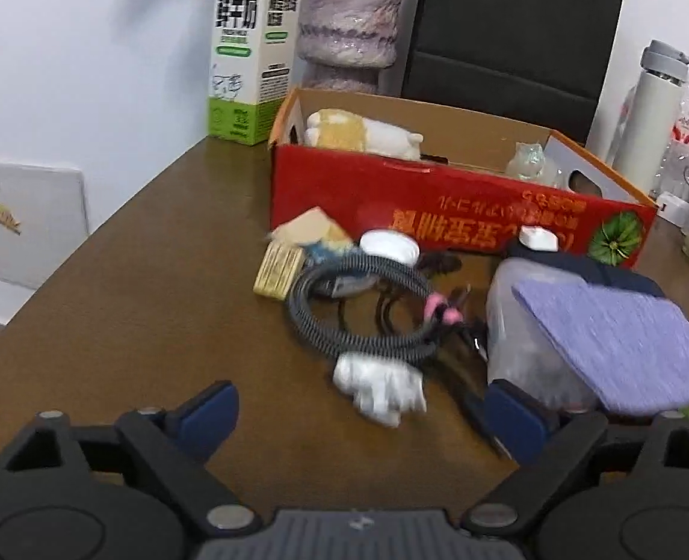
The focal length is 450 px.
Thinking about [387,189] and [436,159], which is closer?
[387,189]

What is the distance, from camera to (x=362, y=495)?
0.170 metres

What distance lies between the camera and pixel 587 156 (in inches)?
16.98

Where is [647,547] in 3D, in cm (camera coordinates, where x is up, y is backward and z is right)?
(-3.7, -4.3, 4.1)

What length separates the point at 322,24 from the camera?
1.578 ft

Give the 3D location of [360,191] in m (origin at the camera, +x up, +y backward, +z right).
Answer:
(0.061, -0.306, 0.011)

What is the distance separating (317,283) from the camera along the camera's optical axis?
0.260m

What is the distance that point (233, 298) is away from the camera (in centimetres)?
26.5

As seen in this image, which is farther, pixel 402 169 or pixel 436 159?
pixel 436 159

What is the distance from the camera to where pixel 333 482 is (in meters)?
0.173

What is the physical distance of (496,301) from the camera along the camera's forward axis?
0.239 meters

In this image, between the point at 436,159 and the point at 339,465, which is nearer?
the point at 339,465

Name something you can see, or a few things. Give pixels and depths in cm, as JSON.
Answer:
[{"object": "plush toy", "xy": [363, 138], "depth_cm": 40.7}]

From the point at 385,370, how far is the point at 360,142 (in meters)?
0.262

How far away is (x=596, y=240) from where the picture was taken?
1.099 feet

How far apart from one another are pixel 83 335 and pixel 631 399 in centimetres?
28.1

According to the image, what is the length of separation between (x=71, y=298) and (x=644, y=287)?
0.397 metres

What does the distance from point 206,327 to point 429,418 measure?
0.129 m
